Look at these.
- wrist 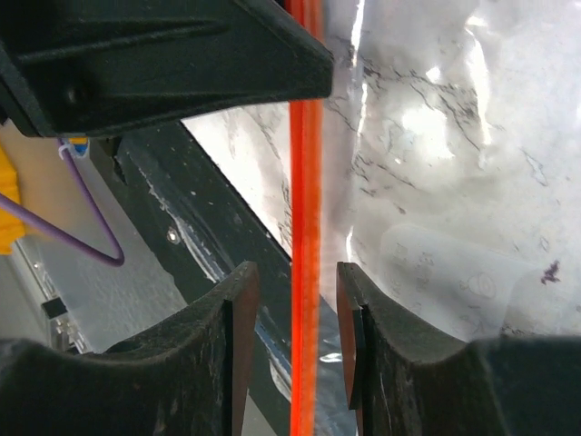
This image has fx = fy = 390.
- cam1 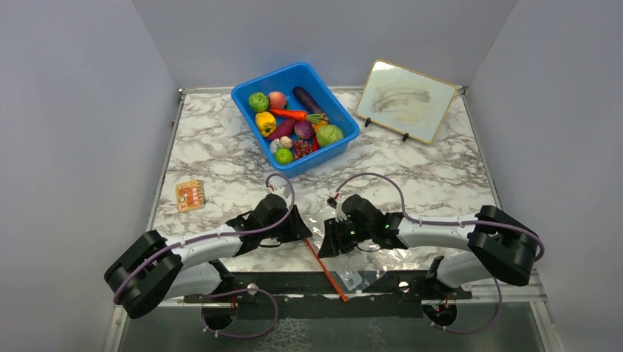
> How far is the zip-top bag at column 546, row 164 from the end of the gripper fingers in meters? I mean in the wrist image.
0.089 m
